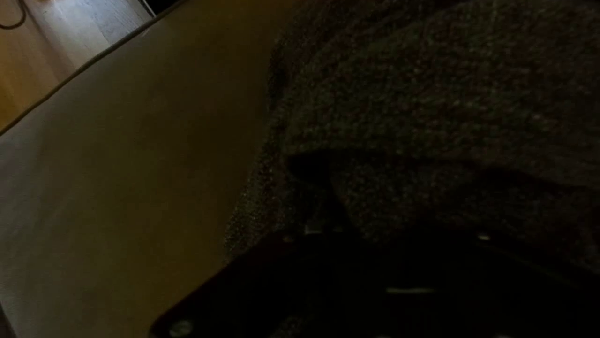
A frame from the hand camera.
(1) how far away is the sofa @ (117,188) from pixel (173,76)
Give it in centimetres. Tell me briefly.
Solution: 11.8 centimeters
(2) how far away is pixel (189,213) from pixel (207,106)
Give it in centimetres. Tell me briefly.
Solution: 9.9 centimeters
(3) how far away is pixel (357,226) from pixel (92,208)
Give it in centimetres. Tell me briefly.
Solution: 27.8 centimeters
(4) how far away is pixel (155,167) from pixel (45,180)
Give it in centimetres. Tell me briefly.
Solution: 11.4 centimeters
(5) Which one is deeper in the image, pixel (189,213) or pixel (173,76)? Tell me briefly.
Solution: Pixel (173,76), I'd say.
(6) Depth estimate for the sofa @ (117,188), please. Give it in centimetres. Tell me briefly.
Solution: Close to 30.2 centimeters.
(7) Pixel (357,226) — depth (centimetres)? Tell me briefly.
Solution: About 10.8 centimeters.
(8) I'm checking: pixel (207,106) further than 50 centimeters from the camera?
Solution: No.
